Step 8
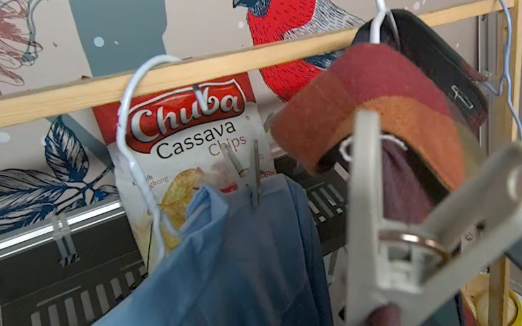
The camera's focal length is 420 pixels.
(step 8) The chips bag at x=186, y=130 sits 52.3 centimetres from the camera.
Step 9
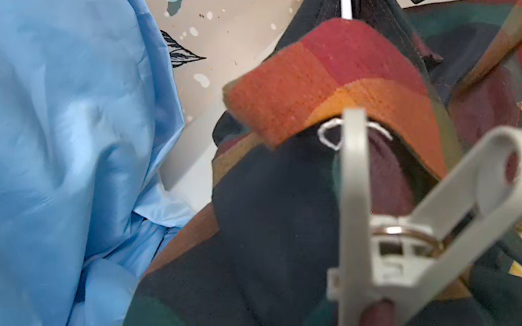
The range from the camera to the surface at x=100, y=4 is 43.6 centimetres.
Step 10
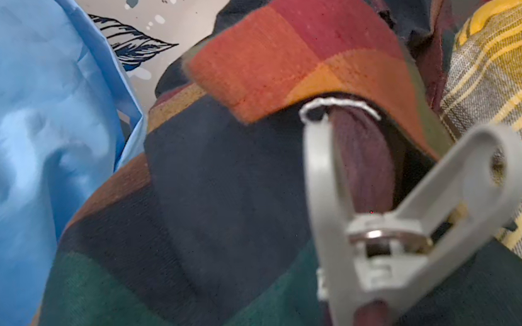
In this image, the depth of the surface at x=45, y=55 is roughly 44.5 centimetres.
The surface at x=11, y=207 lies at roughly 40.7 centimetres from the camera.
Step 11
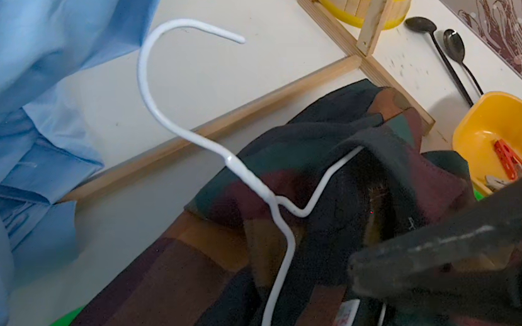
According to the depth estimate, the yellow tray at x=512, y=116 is 49.8 centimetres from the camera.
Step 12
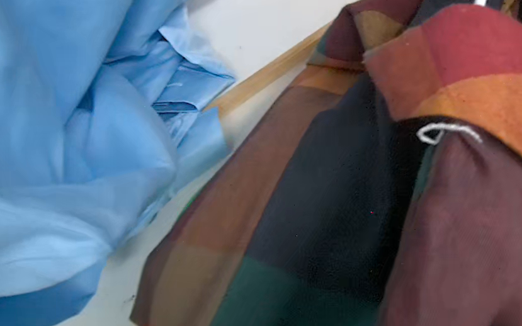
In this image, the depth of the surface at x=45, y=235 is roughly 19.6 centimetres.
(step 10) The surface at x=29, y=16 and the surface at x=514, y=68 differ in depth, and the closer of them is the surface at x=514, y=68.
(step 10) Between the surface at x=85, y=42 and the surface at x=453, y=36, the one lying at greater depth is the surface at x=85, y=42.
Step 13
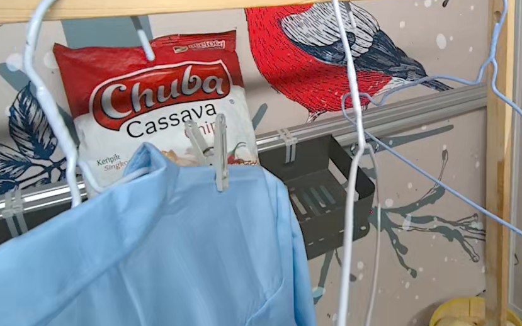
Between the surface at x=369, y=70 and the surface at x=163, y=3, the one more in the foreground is the surface at x=163, y=3.
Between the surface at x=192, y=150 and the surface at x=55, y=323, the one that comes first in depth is the surface at x=55, y=323.
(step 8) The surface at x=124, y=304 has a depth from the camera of 24.2 centimetres.
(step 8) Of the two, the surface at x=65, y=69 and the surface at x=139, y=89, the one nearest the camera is the surface at x=139, y=89.
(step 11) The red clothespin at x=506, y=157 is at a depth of 50.2 centimetres.
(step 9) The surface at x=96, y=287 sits 43.5 centimetres from the camera.
